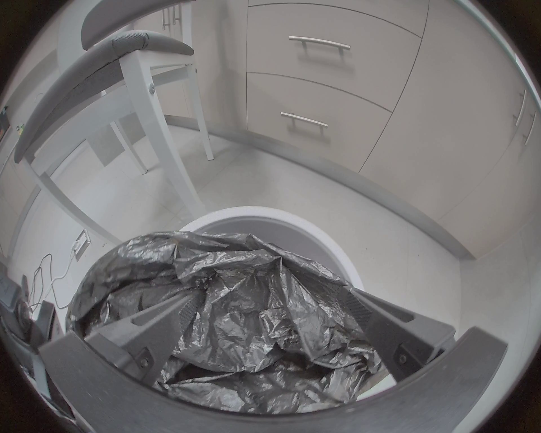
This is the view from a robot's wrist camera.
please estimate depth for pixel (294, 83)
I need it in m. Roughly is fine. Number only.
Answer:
0.33
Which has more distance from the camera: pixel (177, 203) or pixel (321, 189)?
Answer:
pixel (321, 189)
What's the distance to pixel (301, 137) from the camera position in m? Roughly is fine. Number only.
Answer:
0.46
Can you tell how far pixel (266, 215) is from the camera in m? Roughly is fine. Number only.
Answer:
0.16
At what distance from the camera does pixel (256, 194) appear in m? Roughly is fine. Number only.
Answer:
0.51
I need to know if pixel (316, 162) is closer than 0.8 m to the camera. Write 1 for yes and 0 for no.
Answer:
1
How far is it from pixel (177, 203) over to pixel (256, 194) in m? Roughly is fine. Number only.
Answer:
0.28
